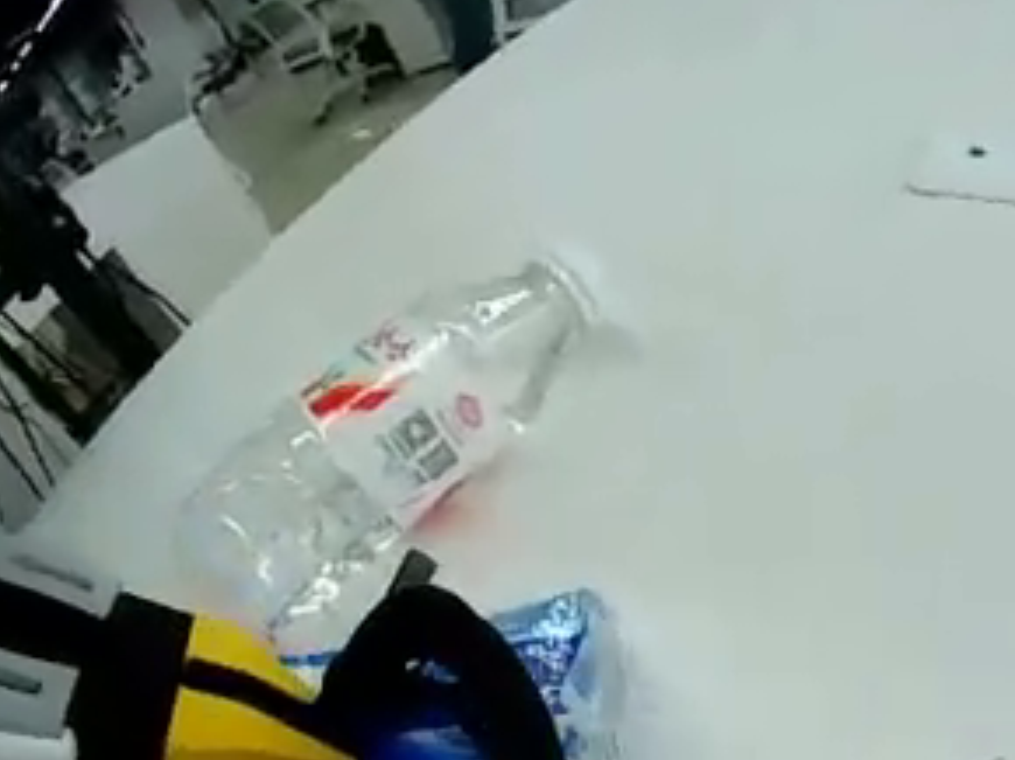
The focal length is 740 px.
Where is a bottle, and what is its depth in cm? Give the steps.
Location: (292, 534)
Opposite edges: (321, 376), (451, 488)
Size in pixels = √((451 − 321)² + (488 − 376)²) = 172 px
Real size ≈ 5.6 cm
Distance = focal length × real size / size in pixels = 740 × 5.6 / 172 = 24.1 cm
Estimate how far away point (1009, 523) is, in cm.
16.5
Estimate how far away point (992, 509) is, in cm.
17.0
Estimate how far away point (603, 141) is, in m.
0.403
